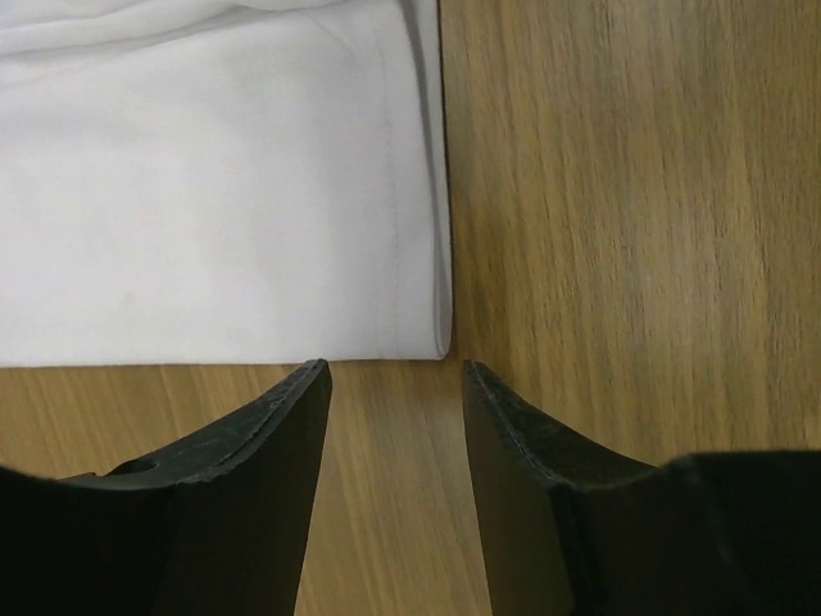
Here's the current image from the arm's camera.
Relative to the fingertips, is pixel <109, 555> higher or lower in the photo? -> lower
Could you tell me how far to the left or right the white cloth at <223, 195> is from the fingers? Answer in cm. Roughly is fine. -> left 6cm
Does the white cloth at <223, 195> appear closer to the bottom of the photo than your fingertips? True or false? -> false
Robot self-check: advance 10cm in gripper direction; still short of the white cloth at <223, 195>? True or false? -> false
